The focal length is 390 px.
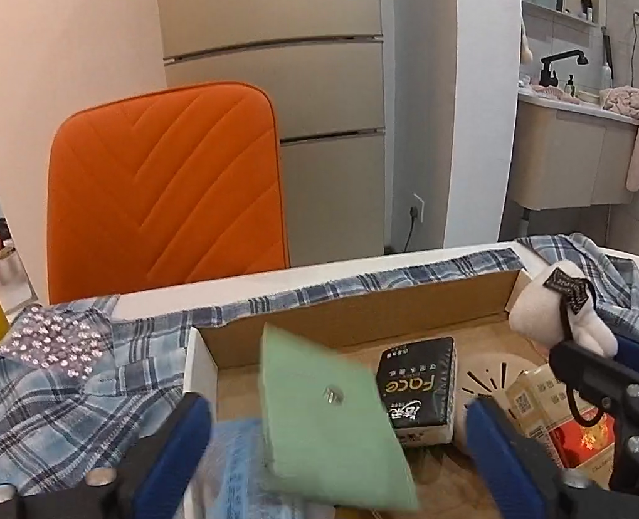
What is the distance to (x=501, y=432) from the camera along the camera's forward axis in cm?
8.4

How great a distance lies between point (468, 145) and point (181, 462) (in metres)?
1.193

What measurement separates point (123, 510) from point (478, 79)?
1.213 m

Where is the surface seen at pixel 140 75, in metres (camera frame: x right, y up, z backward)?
(-0.634, 0.663, -1.151)

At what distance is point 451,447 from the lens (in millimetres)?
189

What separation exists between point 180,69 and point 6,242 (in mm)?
1959

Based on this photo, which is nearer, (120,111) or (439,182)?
(120,111)

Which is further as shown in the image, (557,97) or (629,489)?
(557,97)

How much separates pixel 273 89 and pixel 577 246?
73.1 cm

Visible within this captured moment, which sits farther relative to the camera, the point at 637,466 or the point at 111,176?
the point at 111,176

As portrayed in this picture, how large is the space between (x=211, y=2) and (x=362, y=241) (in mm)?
752

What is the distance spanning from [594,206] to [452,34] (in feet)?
4.721

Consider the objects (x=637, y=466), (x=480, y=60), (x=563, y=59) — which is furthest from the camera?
(x=563, y=59)

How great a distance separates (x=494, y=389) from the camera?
20.5 cm

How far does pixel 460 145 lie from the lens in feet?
3.572

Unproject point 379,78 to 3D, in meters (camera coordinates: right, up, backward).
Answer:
(0.142, 0.451, -0.875)

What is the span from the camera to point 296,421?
5.21 inches

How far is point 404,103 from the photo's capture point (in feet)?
4.412

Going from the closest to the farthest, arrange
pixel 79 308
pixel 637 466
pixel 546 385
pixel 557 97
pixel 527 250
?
pixel 637 466, pixel 546 385, pixel 79 308, pixel 527 250, pixel 557 97

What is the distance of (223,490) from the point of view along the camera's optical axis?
0.113 metres

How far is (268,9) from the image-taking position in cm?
74.1

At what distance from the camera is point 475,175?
3.772 feet

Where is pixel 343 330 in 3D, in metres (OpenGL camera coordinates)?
(0.016, -0.047, -0.255)
